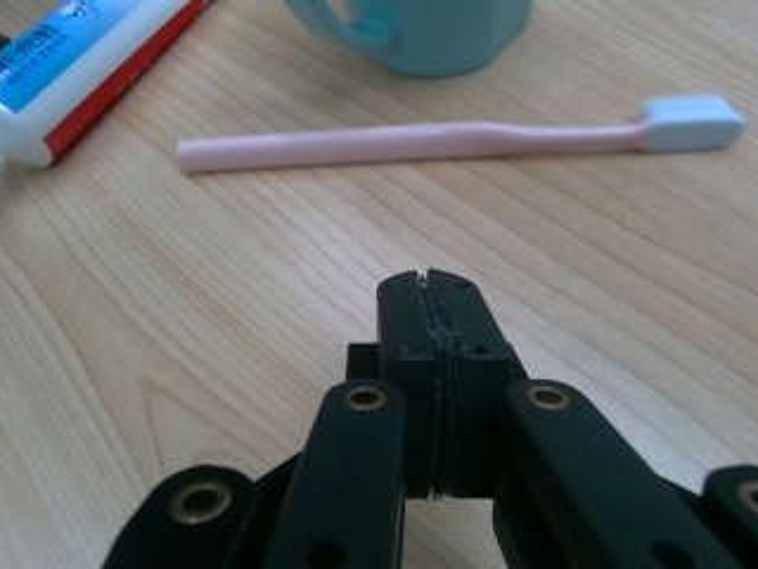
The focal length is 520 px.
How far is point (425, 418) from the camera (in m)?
0.08
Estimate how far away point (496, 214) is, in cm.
16.4
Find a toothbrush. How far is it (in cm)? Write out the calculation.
Location: (446, 141)
Edges: (179, 159), (744, 119)
Span in pixels = √((744 - 179)² + (159 - 119)²) = 566 px
Physical span ≈ 18.9 cm
Depth = focal length × physical span / span in pixels = 520 × 18.9 / 566 = 17.4 cm
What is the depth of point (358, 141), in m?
0.18
